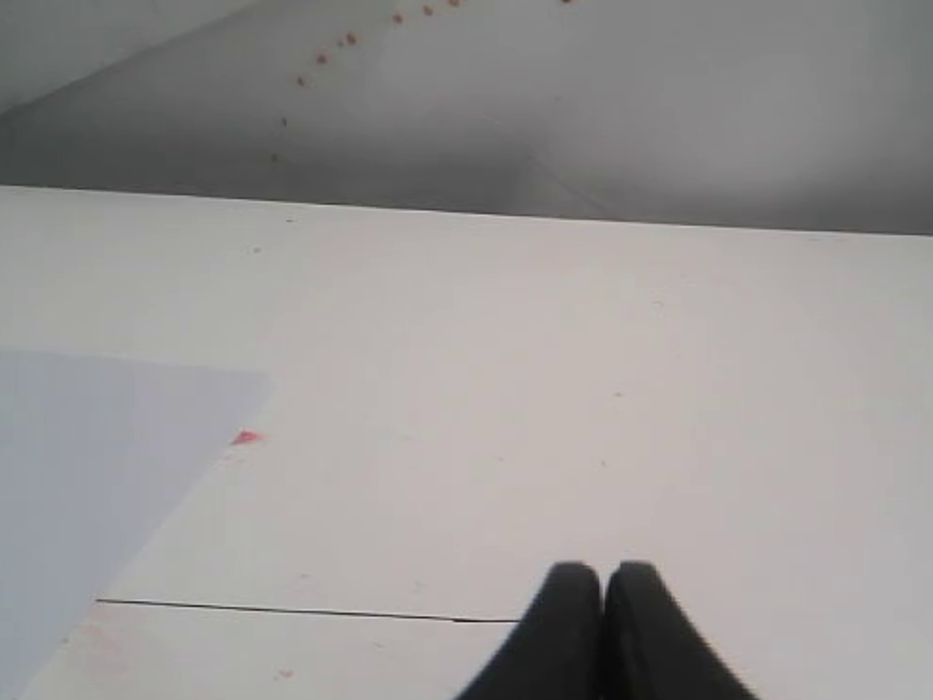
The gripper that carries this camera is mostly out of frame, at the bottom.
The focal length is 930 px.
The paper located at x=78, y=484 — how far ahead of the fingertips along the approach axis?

About 0.273 m

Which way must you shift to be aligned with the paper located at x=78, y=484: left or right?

Left

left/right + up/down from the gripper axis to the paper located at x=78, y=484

Left: 0.219 m; down: 0.098 m

